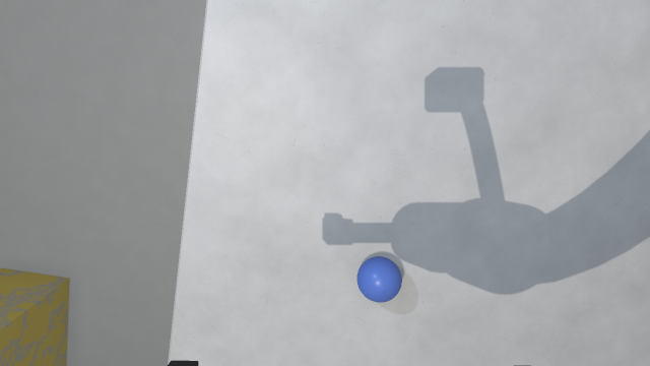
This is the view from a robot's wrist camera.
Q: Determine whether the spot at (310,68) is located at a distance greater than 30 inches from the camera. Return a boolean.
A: False
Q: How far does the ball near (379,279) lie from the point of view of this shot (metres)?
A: Estimated at 0.332 metres.
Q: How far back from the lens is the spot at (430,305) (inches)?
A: Roughly 15.1 inches from the viewpoint.
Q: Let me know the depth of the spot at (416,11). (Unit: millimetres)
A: The depth is 319 millimetres.
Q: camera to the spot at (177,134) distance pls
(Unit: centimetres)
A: I'd say 124.6 centimetres.
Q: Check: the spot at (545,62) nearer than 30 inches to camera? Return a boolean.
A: True
